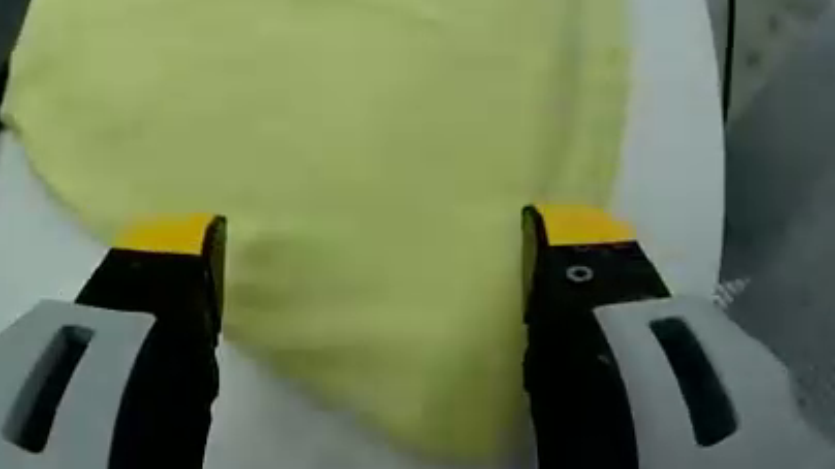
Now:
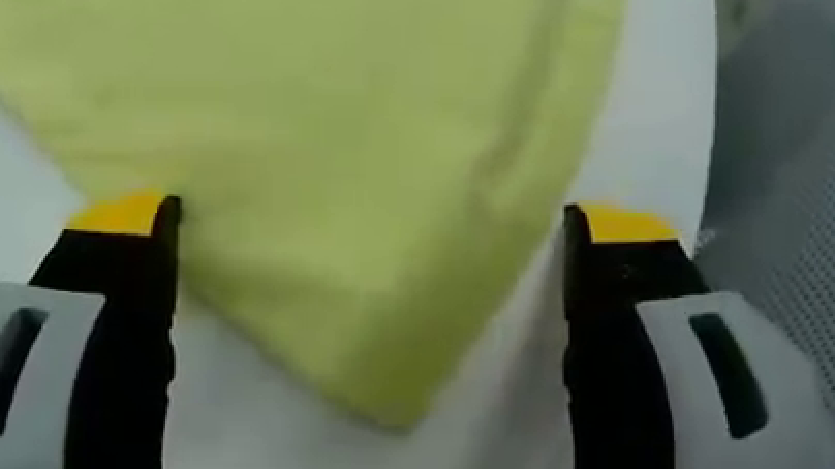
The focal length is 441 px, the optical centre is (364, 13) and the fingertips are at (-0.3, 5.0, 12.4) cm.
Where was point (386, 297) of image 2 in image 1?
[438, 357]
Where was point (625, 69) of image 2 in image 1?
[635, 135]
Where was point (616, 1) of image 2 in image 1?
[620, 74]
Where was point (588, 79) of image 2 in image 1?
[601, 149]
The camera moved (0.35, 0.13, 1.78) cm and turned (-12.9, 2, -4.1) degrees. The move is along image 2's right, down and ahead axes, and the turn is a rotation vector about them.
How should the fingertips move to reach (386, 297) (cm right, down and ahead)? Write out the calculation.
In image 1: (438, 357)
Lens distortion: too large to triangulate
Estimated depth ≈ 10.2 cm
Right of the camera ≈ 0.6 cm
Down from the camera ≈ 7.8 cm
Offset = (right, down, depth) - fingertips = (0.6, 7.8, 10.2) - (-0.3, 5.0, 12.4) = (0.9, 2.8, -2.2) cm
If I closed now, would that point be between the fingertips? no
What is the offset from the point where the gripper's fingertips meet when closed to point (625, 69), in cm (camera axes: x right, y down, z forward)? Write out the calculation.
In image 1: (635, 135)
Lens distortion: too large to triangulate
Estimated depth ≈ 15.0 cm
Right of the camera ≈ 10.2 cm
Down from the camera ≈ 2.2 cm
Offset = (right, down, depth) - fingertips = (10.2, 2.2, 15.0) - (-0.3, 5.0, 12.4) = (10.5, -2.8, 2.6) cm
If I closed now, would that point be between the fingertips? no
